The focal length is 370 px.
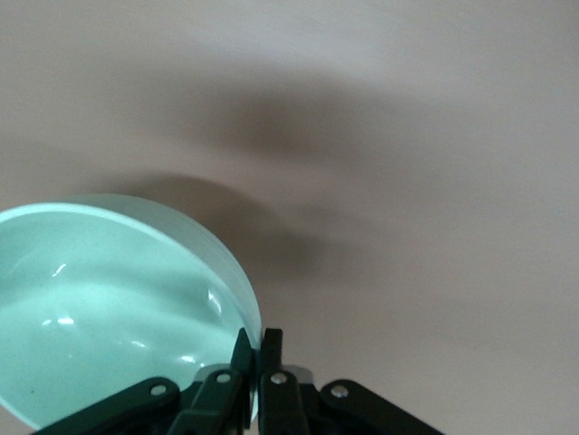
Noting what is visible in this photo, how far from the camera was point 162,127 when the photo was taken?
198 mm

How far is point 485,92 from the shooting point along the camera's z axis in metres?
0.186

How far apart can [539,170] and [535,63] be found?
5.6 cm

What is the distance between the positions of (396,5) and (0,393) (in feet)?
0.812

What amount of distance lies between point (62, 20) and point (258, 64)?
0.324 ft

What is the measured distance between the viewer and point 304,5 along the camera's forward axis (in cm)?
17.4

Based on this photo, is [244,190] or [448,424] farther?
[448,424]

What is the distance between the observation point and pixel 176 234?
139mm

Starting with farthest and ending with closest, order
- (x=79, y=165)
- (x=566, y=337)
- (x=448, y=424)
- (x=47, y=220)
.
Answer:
(x=448, y=424)
(x=566, y=337)
(x=79, y=165)
(x=47, y=220)

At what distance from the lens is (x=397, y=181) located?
8.07 inches

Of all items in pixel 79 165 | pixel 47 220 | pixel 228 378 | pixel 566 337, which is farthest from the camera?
pixel 566 337

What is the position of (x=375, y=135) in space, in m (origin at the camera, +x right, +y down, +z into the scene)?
(0.045, -0.044, 0.196)

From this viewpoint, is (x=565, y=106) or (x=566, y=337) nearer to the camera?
(x=565, y=106)

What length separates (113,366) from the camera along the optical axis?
192 millimetres

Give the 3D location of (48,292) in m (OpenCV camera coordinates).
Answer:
(-0.118, 0.036, 0.178)

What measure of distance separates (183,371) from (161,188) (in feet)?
0.337

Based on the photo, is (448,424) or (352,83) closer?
(352,83)

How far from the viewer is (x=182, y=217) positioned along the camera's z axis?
0.160m

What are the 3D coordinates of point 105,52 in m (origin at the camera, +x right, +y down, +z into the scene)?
(-0.093, -0.084, 0.184)

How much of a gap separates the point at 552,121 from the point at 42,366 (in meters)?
0.281

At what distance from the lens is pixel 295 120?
0.638 feet

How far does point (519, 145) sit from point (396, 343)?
0.464 ft

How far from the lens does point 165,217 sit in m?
0.149
